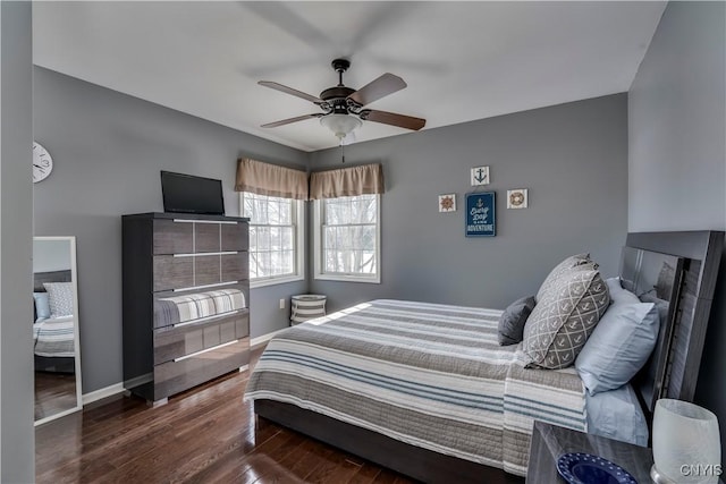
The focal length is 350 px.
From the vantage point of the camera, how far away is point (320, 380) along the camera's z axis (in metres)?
2.10

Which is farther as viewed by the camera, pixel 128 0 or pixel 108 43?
pixel 108 43

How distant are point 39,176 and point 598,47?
3981mm

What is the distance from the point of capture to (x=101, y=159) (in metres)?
2.85

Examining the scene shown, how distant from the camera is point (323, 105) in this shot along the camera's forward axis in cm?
248

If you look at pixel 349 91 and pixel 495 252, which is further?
pixel 495 252

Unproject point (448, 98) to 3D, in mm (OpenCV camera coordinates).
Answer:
(774, -1303, 3148)

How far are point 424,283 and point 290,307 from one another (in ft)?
6.01

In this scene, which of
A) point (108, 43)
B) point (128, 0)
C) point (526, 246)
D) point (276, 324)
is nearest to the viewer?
point (128, 0)

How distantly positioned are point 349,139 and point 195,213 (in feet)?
5.57

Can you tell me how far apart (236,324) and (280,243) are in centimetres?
149

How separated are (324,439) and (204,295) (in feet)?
5.66

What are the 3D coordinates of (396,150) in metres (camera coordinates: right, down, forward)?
(0.41, -1.13, 4.27)

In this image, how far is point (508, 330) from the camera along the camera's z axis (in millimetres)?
2053

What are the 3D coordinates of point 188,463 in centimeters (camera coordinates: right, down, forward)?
(-101, 128, 202)

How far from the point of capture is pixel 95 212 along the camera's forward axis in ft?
9.27

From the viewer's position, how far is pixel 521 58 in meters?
2.46

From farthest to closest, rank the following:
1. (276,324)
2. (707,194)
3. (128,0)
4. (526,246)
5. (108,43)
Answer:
1. (276,324)
2. (526,246)
3. (108,43)
4. (128,0)
5. (707,194)

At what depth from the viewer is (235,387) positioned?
3070mm

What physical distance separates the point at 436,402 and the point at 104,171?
10.1 ft

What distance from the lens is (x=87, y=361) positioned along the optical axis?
109 inches

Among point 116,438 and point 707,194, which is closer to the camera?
point 707,194

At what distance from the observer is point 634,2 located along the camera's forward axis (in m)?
1.88
